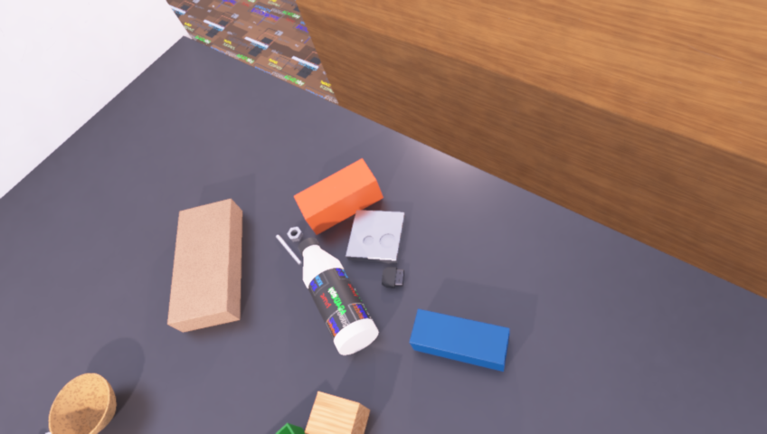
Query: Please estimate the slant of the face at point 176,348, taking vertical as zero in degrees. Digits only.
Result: 90
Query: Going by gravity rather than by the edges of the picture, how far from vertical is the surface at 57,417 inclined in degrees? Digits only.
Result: 19
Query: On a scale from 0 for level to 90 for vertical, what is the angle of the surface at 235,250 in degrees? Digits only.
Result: 90
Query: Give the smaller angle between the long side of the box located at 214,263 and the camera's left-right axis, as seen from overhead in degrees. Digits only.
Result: 82
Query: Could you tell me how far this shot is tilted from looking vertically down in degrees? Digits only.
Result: 32
